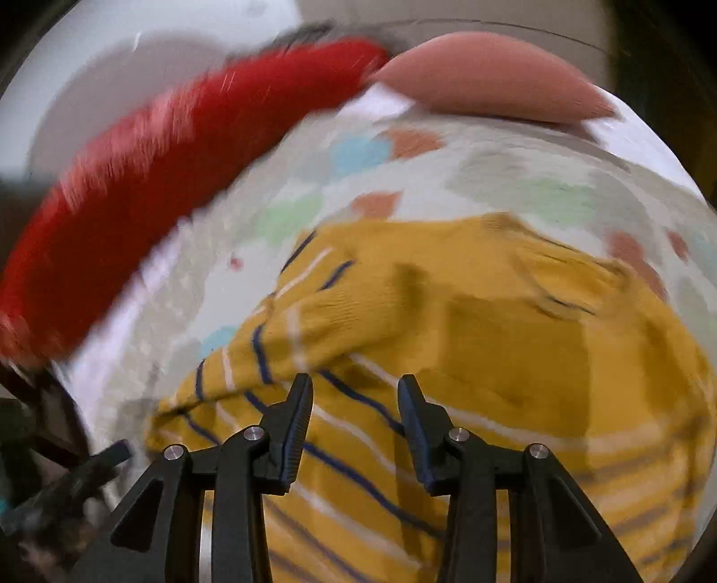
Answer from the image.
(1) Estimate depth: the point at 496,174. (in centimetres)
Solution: That's 25.7 centimetres.
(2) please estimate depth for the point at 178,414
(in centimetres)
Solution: 18.0 centimetres from the camera.
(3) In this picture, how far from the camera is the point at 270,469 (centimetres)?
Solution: 6.4 centimetres from the camera.
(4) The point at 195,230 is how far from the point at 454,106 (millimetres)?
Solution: Just about 447 millimetres.
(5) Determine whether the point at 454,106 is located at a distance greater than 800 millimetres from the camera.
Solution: Nope.
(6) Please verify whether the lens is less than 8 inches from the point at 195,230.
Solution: Nope.
